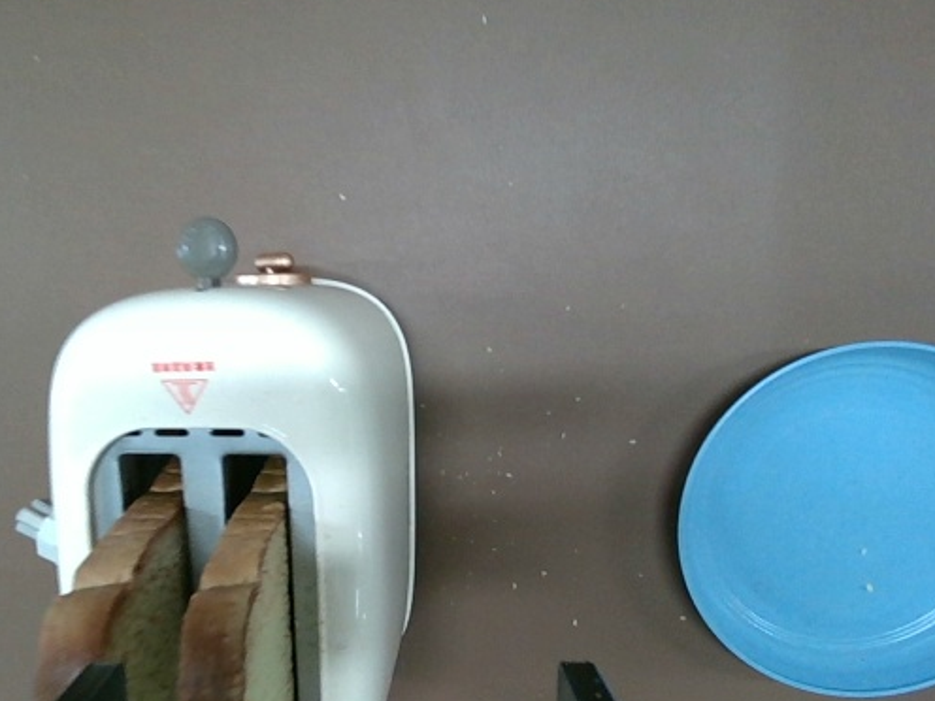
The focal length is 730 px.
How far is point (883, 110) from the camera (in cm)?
37.5
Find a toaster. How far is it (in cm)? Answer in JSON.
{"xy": [219, 374], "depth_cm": 26.7}
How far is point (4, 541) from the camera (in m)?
0.466
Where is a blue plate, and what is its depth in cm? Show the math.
Position in the image: (834, 517)
Opposite edges: (833, 349), (833, 694)
Apparent size = 694 - 349 = 345 px
Physical size ~ 19.5 cm
Depth = focal length * physical size / apparent size = 730 * 19.5 / 345 = 41.3 cm
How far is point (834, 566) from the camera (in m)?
0.408
